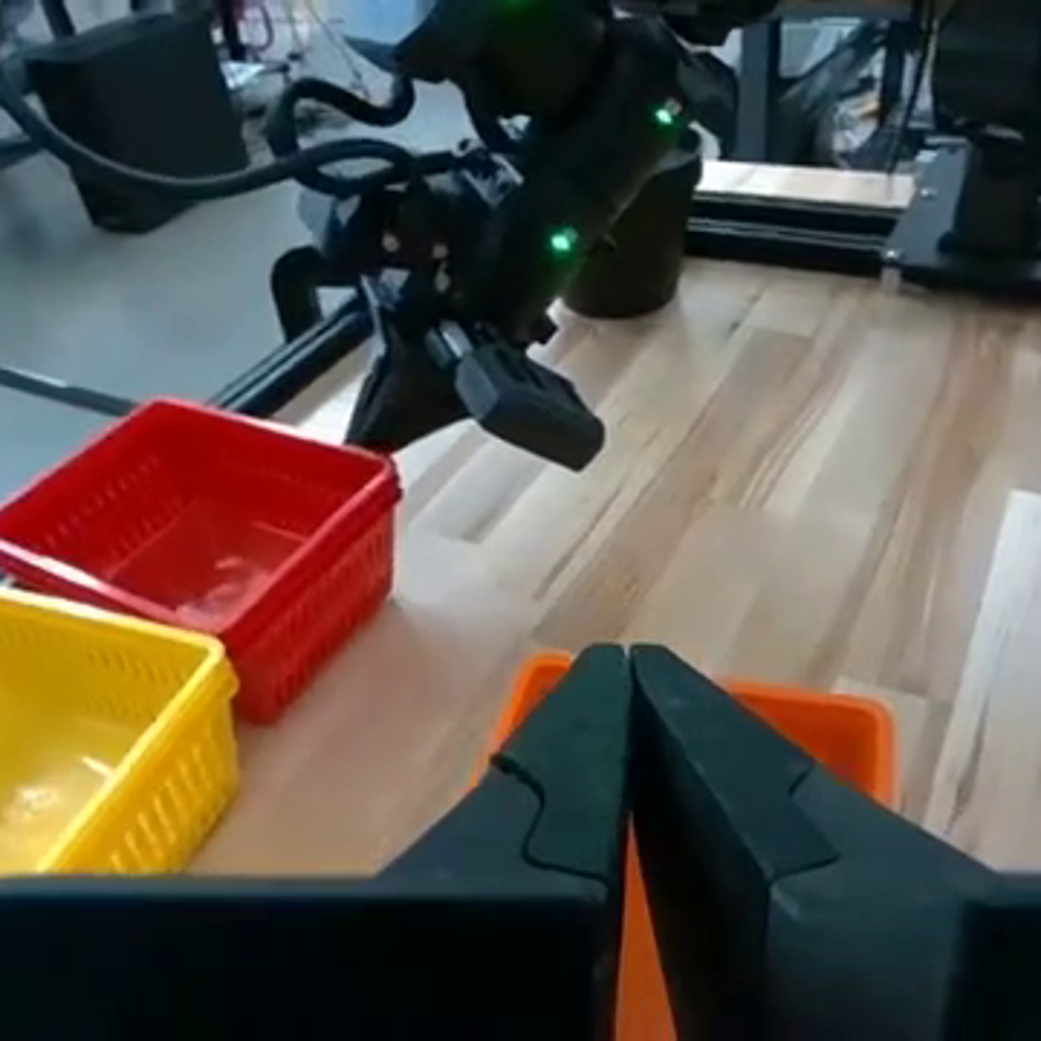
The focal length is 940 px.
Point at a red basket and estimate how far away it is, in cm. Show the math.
Position in the image: (209, 524)
Opposite edges: (83, 448), (366, 619)
Apparent size = √((366 - 83)² + (619 - 448)²) = 331 px
Actual size ≈ 15.6 cm
Depth = focal length · actual size / apparent size = 940 · 15.6 / 331 = 44.3 cm
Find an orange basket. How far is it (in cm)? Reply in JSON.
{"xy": [840, 724], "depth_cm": 28.1}
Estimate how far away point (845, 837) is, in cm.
6.2
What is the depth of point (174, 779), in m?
0.325
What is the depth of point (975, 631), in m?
0.392
